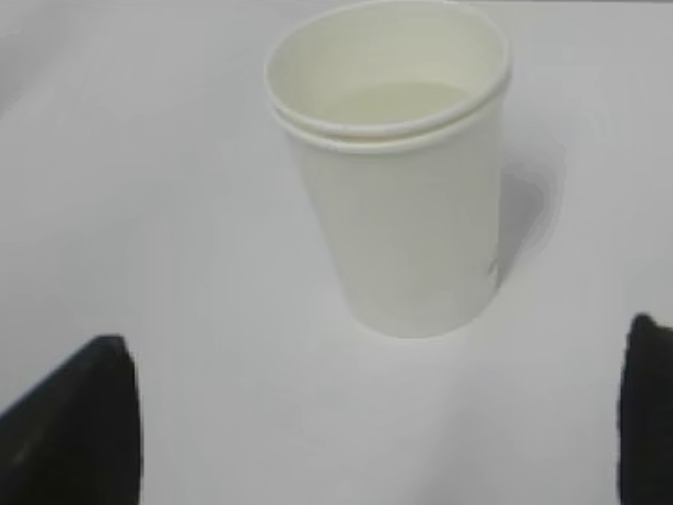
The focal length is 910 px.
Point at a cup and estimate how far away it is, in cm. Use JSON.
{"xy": [395, 161], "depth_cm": 24.0}
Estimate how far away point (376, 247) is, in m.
0.268
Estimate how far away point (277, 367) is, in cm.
29.4
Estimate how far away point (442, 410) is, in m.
0.270
